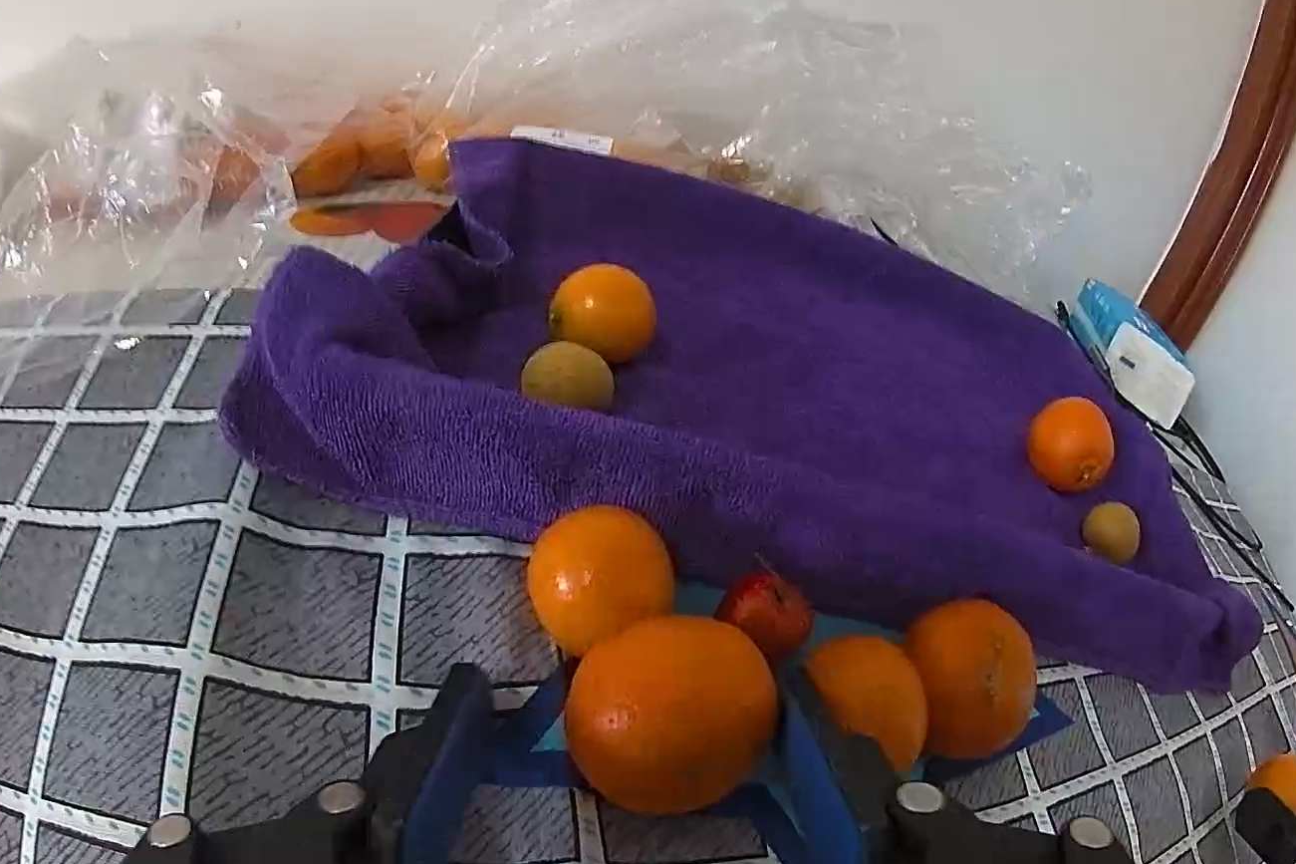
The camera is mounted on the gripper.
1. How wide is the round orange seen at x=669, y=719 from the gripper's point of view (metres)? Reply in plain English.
The physical width of the round orange seen at x=669, y=719 comes out to 0.038 metres.
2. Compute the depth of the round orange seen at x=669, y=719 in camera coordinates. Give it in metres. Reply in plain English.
The distance between the lens and the round orange seen at x=669, y=719 is 0.097 metres.
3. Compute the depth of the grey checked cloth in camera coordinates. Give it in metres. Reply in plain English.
The grey checked cloth sits 0.107 metres from the camera.
